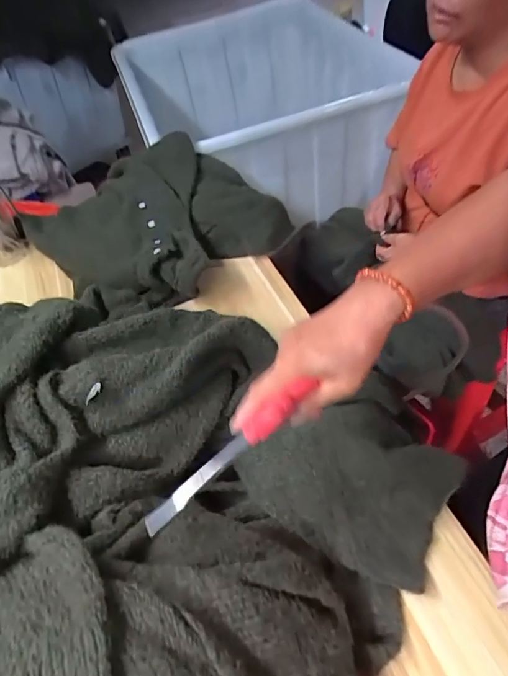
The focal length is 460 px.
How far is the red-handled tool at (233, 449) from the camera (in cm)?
35.9
